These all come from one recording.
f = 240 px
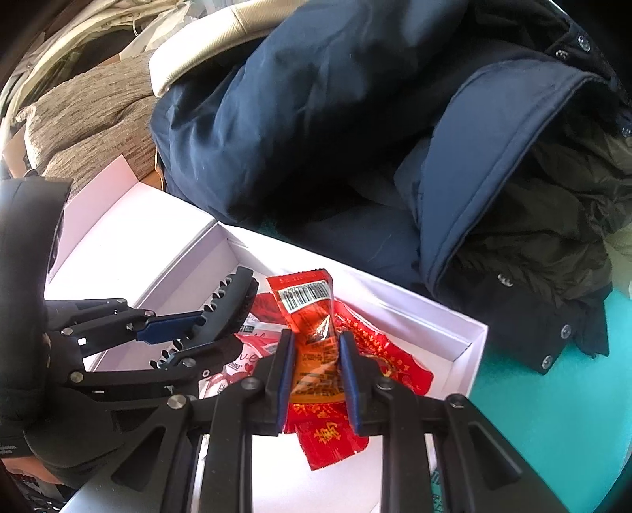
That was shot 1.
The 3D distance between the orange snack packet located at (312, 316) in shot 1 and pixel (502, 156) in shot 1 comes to 0.109 m.
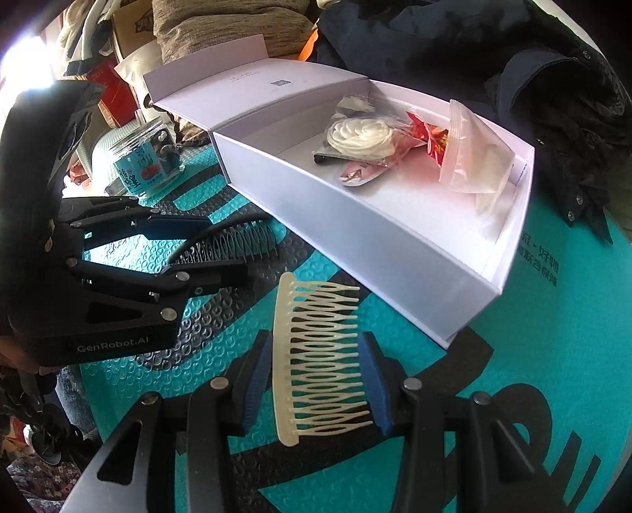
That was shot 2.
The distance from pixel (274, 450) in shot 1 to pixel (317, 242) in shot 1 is 0.151 m.
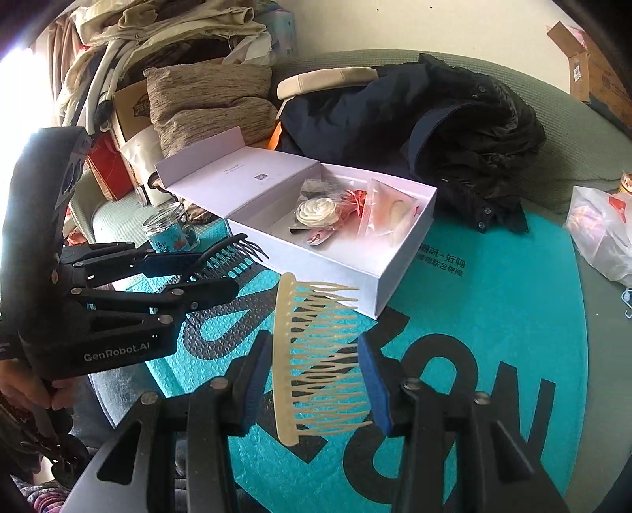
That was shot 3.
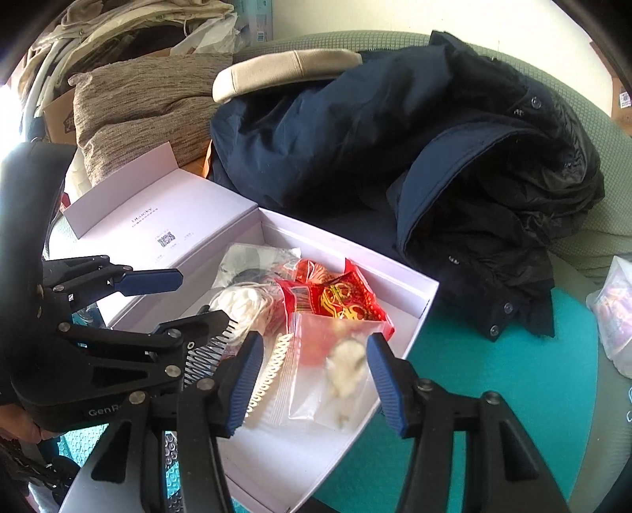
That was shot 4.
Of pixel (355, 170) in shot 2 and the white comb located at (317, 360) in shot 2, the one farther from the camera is pixel (355, 170) in shot 2.
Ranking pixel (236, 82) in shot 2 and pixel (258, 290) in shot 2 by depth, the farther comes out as pixel (236, 82) in shot 2.
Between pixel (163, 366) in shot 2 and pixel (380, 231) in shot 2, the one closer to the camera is pixel (380, 231) in shot 2.
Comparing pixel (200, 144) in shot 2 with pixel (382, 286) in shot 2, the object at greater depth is pixel (200, 144) in shot 2.
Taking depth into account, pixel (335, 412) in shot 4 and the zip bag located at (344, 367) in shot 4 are 0.037 m apart.
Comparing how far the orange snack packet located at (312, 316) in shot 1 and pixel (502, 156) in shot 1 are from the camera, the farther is the orange snack packet located at (312, 316) in shot 1.
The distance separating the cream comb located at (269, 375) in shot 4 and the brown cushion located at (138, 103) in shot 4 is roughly 0.493 m.
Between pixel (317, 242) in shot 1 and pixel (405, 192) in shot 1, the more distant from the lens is pixel (317, 242) in shot 1.
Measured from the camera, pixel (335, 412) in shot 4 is 0.164 m away.
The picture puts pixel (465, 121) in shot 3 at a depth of 0.293 m.
